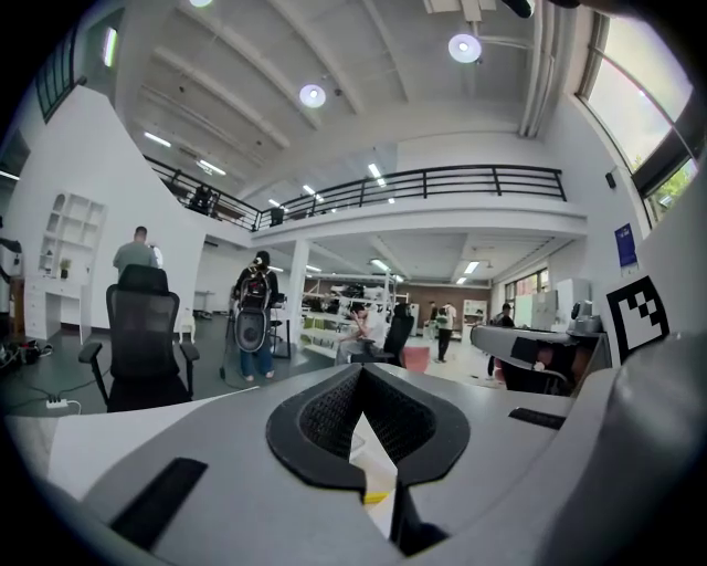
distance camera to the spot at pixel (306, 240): 11.5 ft
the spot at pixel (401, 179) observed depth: 9.7 ft
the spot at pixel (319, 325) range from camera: 13.3 ft
